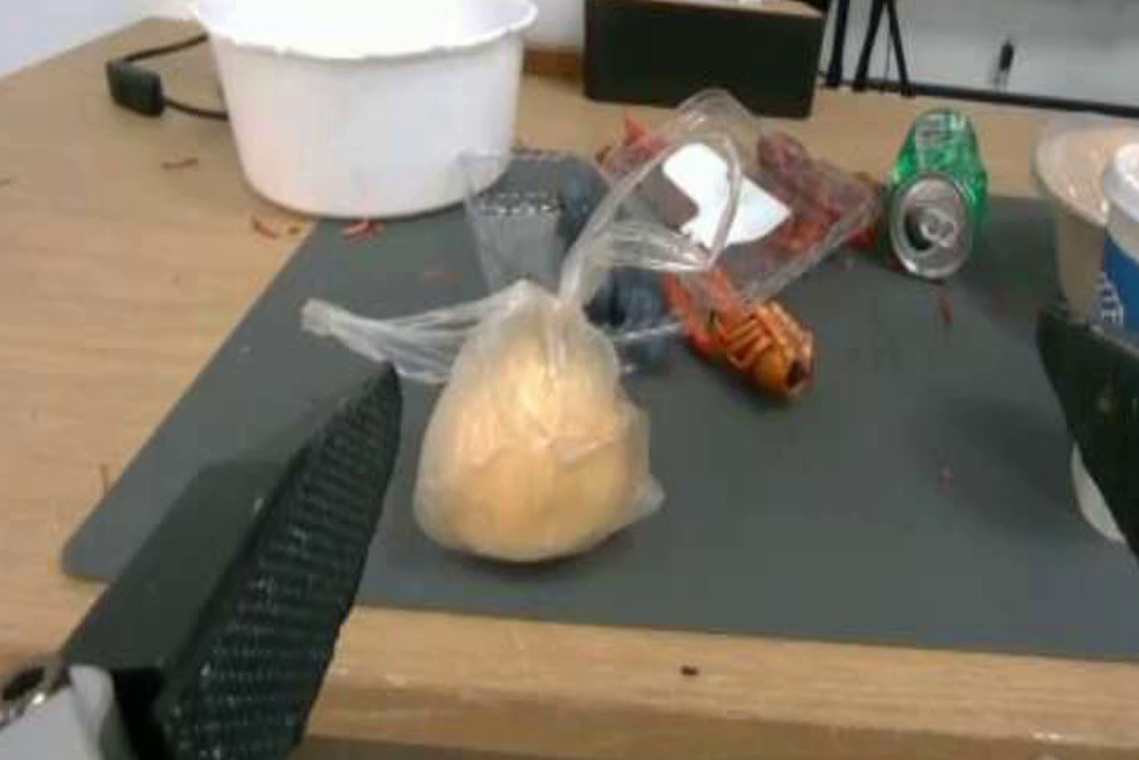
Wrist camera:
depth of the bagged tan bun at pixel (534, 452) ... 27.1 centimeters
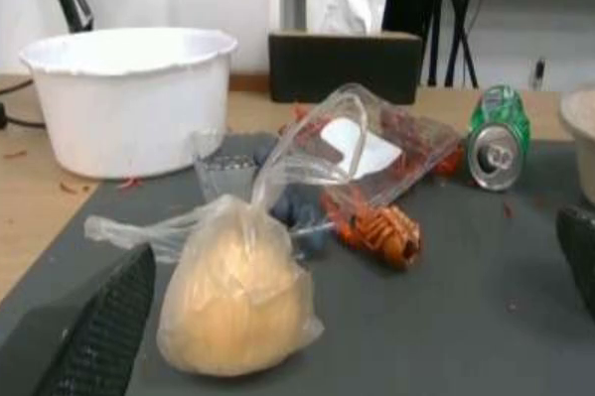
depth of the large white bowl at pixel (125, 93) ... 45.7 centimeters
